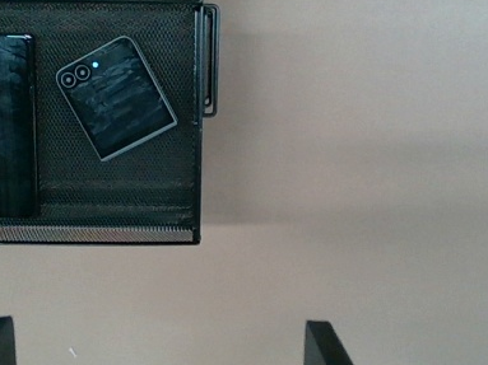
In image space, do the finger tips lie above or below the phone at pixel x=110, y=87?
Below.
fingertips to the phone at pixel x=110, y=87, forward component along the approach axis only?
24.3 cm.
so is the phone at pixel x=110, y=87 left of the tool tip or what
Yes.
